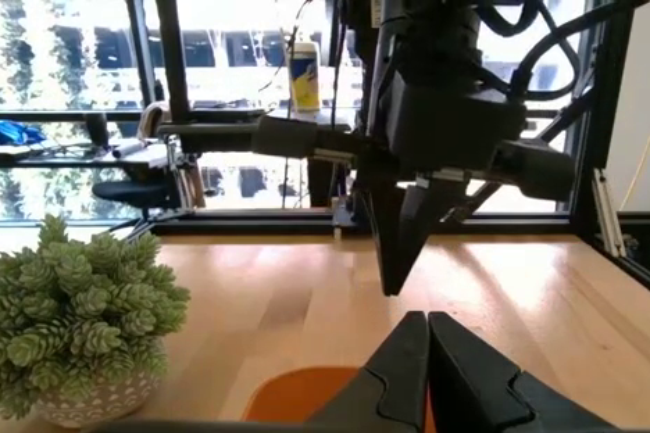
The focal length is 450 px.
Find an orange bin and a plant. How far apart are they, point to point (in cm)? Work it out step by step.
Orange bin: pixel (293, 394), depth ≈ 26.1 cm
Plant: pixel (61, 311), depth ≈ 28.2 cm
Difference across the image ≈ 15.7 cm
Depth difference = 28.2 - 26.1 = 2.1 cm
Straight-line distance = √(difference across the image² + depth difference²) = √(15.7² + 2.1²) = 15.8 cm
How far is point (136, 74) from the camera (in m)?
2.82
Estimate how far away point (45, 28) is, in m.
2.61
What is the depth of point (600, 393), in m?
0.37
